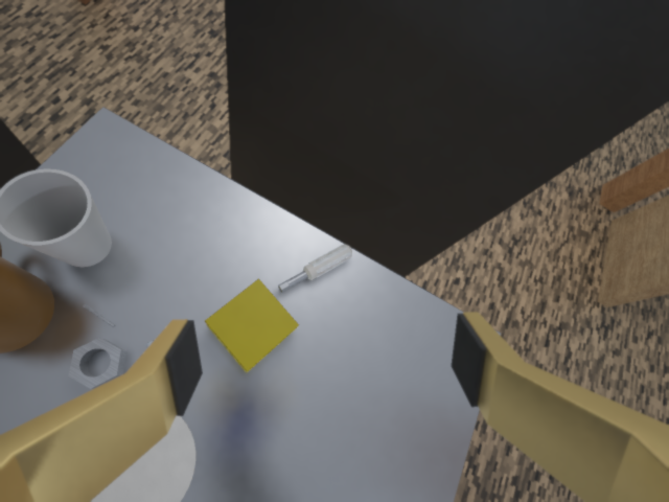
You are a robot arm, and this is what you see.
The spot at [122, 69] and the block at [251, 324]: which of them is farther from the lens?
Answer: The spot at [122, 69].
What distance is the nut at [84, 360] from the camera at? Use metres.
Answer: 0.338m.
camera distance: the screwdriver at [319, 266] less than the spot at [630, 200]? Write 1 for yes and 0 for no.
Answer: 1
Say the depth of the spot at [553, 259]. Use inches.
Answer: 62.0in.
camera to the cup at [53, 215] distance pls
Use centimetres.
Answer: 35.5cm.
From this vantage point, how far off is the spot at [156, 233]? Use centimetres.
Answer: 40.5cm.
